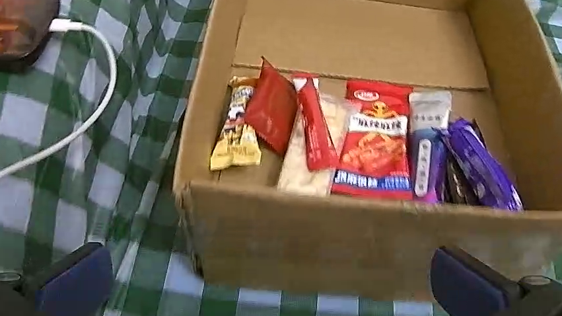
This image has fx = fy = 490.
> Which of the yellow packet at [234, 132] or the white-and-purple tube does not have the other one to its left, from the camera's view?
the yellow packet
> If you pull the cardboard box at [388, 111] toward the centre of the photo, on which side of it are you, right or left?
left
